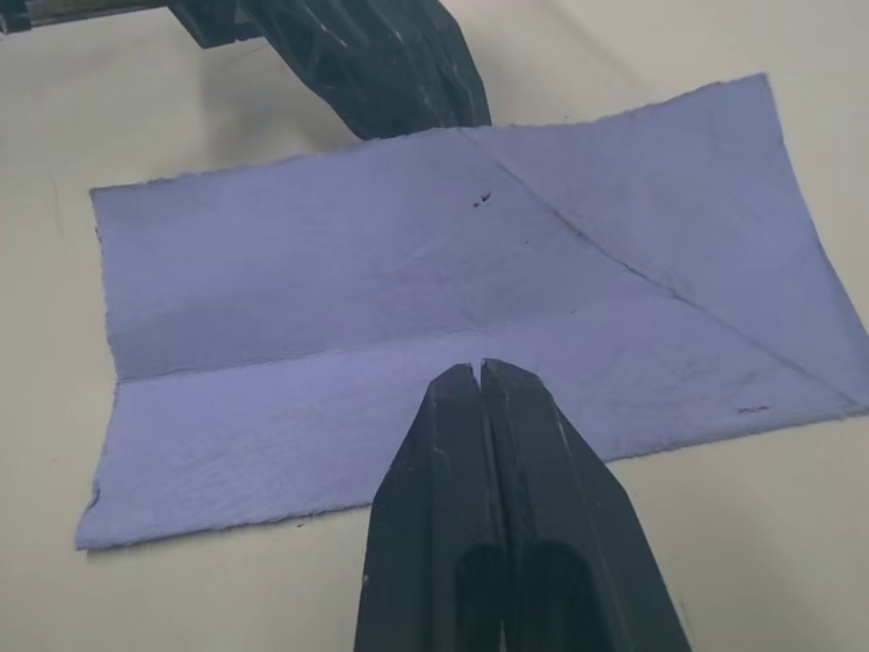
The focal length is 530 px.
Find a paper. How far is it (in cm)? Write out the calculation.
Location: (632, 257)
Endpoints: (117, 367), (819, 243)
Apparent span = sqrt((819 - 117)**2 + (367 - 243)**2) = 713 px
Physical span ~ 15.1 cm
Depth = focal length * physical span / apparent span = 530 * 15.1 / 713 = 11.2 cm
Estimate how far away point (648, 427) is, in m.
0.097
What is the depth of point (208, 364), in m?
0.109
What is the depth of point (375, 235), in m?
0.112
